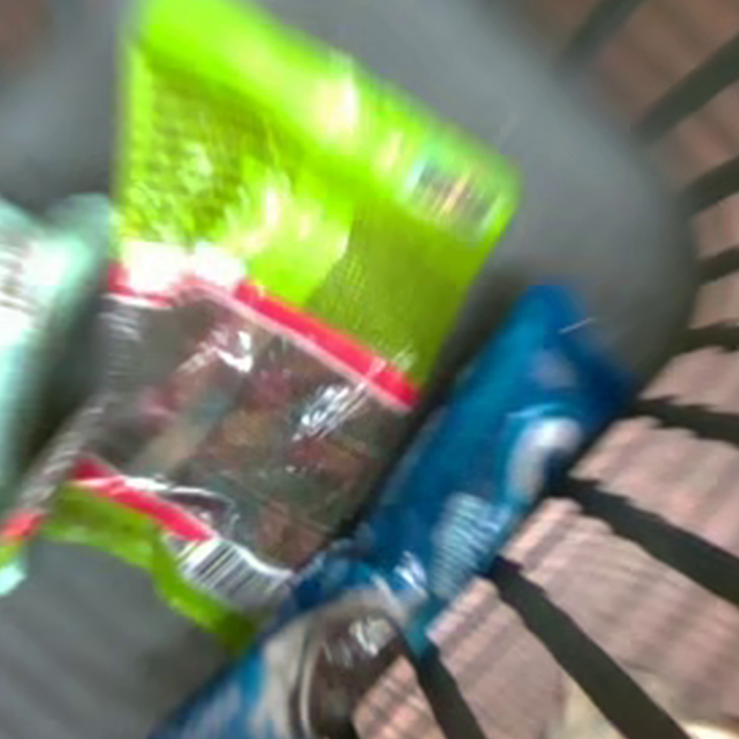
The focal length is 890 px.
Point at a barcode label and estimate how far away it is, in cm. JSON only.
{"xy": [221, 569], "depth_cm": 28.4}
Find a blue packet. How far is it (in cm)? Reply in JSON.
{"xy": [542, 392], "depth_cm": 26.7}
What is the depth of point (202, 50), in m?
0.247
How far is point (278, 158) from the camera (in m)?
0.259
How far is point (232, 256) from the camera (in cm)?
26.4
